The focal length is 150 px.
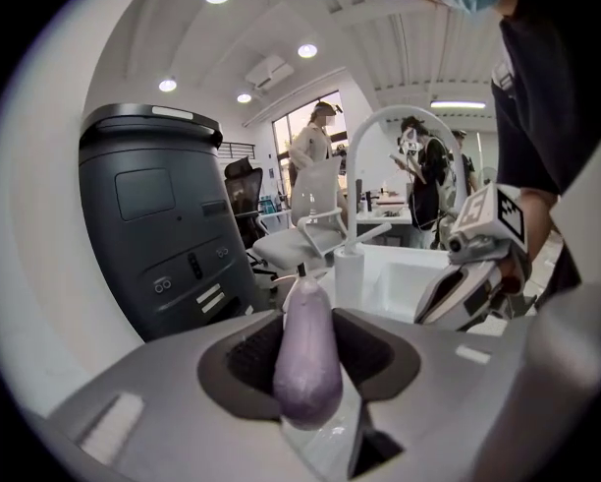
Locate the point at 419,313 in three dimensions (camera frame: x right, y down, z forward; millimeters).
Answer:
(130, 80, 126)

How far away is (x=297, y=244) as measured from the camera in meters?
0.74

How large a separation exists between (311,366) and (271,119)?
294.72 inches

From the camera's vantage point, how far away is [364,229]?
3.191 ft

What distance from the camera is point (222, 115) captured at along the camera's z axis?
4080 millimetres

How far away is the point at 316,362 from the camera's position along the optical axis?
3.21 inches

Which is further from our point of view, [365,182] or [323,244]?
[365,182]

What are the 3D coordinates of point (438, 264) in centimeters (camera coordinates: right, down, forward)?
(37.3, 6.4, 30.9)

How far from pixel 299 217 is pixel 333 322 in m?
0.99

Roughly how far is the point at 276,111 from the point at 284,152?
177.4 cm

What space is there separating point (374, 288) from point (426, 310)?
0.661 feet

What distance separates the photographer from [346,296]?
0.839 ft

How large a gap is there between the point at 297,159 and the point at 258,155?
585.3 centimetres

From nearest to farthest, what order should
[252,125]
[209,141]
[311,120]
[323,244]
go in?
[209,141] → [323,244] → [311,120] → [252,125]

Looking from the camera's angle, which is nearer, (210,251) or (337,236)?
(210,251)

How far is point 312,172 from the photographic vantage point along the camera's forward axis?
0.97m

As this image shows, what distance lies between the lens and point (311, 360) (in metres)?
0.08

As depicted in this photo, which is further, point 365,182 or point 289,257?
point 365,182

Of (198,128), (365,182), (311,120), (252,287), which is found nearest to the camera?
(198,128)

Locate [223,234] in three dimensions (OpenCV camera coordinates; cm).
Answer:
(-28.8, -2.3, 51.8)

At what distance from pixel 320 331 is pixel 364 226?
0.98m

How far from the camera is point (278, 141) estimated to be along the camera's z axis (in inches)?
218.28

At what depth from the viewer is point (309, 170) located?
3.288 ft
